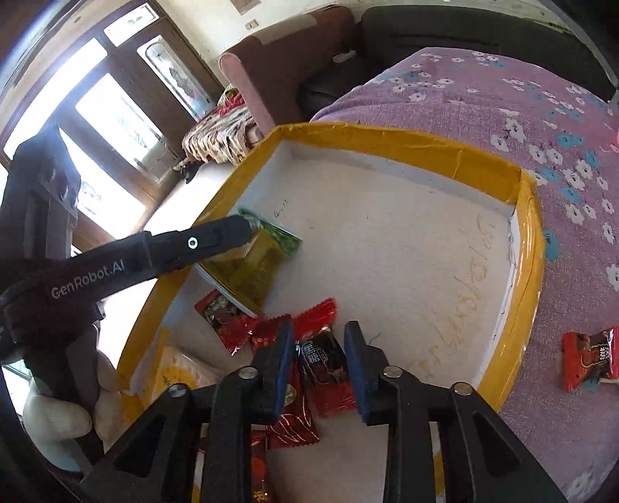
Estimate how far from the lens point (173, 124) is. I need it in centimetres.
207.6cm
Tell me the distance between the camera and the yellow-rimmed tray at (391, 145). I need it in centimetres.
15.8cm
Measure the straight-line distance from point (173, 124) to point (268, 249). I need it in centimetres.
302.8cm
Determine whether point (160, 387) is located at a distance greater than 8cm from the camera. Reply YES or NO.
YES
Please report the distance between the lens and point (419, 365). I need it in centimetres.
11.5cm
